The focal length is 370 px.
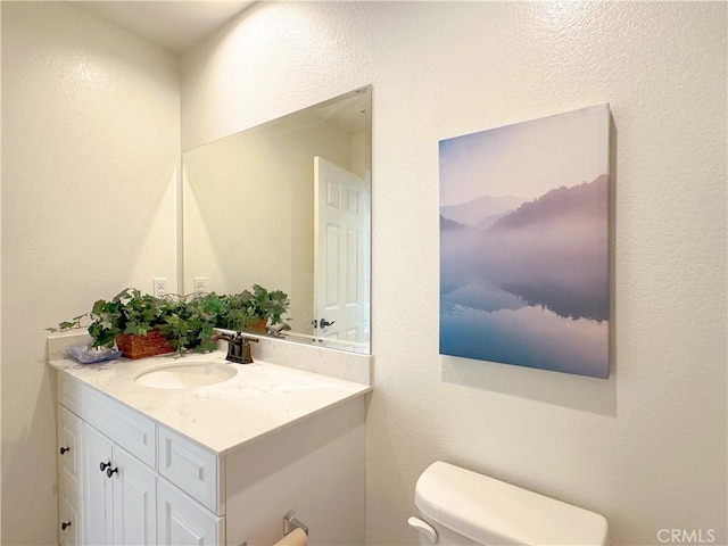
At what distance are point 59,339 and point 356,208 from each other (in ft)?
4.61

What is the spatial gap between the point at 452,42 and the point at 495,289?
30.2 inches

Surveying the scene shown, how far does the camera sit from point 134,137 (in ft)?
6.02

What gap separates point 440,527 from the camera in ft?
3.12

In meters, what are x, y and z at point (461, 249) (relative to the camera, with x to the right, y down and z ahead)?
(0.29, -0.07, 1.09)

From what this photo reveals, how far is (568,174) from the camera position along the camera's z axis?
36.4 inches

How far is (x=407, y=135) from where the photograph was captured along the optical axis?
4.01ft

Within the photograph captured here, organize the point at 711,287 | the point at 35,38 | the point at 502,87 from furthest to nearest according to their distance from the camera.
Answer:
the point at 35,38 > the point at 502,87 > the point at 711,287

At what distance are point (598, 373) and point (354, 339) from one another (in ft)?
2.49

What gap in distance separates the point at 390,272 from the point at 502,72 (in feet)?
2.22

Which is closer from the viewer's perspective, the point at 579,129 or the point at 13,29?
the point at 579,129

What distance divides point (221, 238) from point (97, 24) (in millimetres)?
1112

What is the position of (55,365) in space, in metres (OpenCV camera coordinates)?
(-1.25, 0.38, 1.50)

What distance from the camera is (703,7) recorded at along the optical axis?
0.80 m

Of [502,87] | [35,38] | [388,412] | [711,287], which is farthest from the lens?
[35,38]

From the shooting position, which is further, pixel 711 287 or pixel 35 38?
pixel 35 38

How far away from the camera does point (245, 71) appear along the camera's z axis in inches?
66.4

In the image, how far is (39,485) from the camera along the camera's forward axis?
156 centimetres

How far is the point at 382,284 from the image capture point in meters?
1.28

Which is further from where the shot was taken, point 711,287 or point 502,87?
point 502,87

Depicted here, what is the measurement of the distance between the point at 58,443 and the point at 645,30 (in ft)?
8.08

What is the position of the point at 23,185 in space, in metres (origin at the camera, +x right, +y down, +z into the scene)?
(-1.38, -0.35, 1.50)

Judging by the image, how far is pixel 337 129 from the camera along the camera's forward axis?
4.59ft
